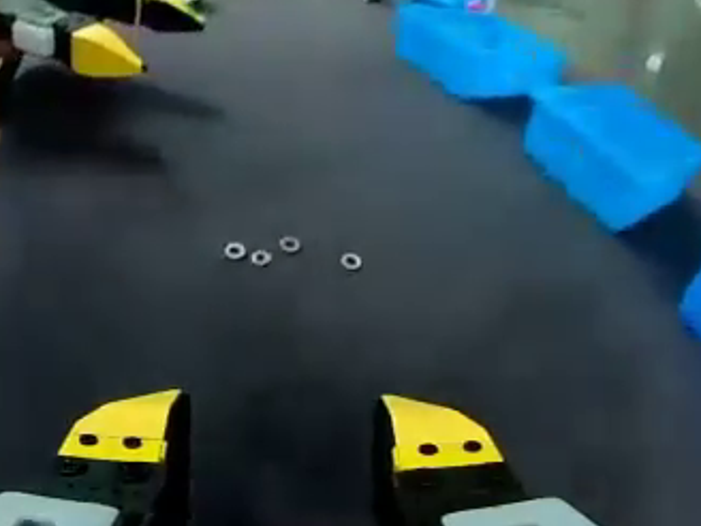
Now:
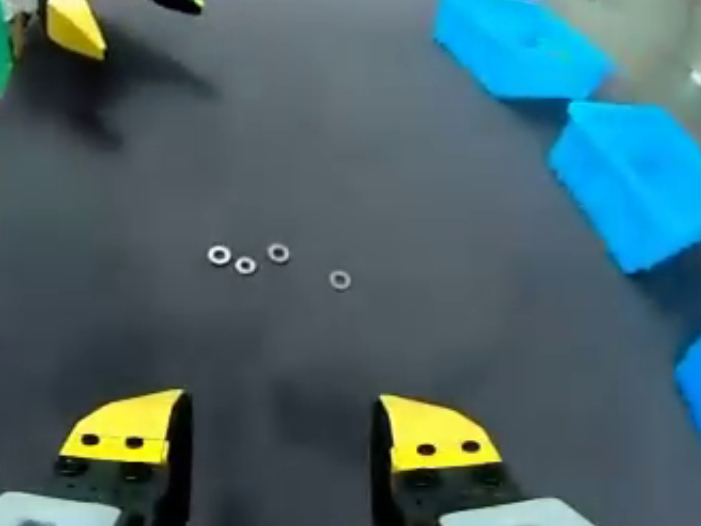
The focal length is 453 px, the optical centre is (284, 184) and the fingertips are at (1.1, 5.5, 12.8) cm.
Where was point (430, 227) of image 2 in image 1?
[424, 212]
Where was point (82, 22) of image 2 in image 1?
[113, 45]
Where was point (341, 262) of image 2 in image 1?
[350, 245]
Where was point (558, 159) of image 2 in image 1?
[531, 142]
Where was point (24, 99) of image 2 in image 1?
[24, 140]
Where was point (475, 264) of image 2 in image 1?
[471, 239]
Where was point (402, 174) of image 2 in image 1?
[390, 171]
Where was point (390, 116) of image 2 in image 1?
[370, 125]
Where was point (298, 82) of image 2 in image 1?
[280, 103]
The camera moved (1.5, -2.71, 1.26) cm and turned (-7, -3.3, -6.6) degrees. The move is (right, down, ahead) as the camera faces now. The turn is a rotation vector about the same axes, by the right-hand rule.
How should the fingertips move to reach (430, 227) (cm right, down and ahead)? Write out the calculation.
In image 1: (424, 212)
Lens distortion: small
Corrected for the turn = (424, 212) rotated by (7, 3.3, 6.6) degrees = (452, 174)
Disparity in y = 174 − 227 = -53 px
Pixels from centre = 174 − 184 = -10 px
Depth = (focal length × move down − pixels from centre × move ahead) ÷ disparity = (453 × (-2.71) − (-10) × 1.26) ÷ (-53) = (-1227.63 − (-12.6)) ÷ (-53) = -1215.03 ÷ (-53) = 22.9 cm
Right of the camera ≈ 7.7 cm
Down from the camera ≈ 2.3 cm
From the fingertips = (right, down, depth) − fingertips = (7.7, 2.3, 22.9) − (1.1, 5.5, 12.8) = (6.6, -3.2, 10.1) cm
Would the fingertips close on that exact spot? no
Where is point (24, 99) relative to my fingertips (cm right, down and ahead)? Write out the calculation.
In image 1: (24, 140)
Lens distortion: significant, but it mostly cancels in the depth
Corrected for the turn = (24, 140) rotated by (7, 3.3, 6.6) degrees = (62, 57)
Disparity in y = 57 − 99 = -42 px
Pixels from centre = 57 − 184 = -127 px
Depth = (focal length × move down − pixels from centre × move ahead) ÷ disparity = (453 × (-2.71) − (-127) × 1.26) ÷ (-42) = (-1227.63 − (-160.02)) ÷ (-42) = -1067.61 ÷ (-42) = 25.4 cm
Right of the camera ≈ -16.7 cm
Down from the camera ≈ -5.5 cm
From the fingertips = (right, down, depth) − fingertips = (-16.7, -5.5, 25.4) − (1.1, 5.5, 12.8) = (-17.8, -11.0, 12.6) cm
Would the fingertips close on that exact spot? no
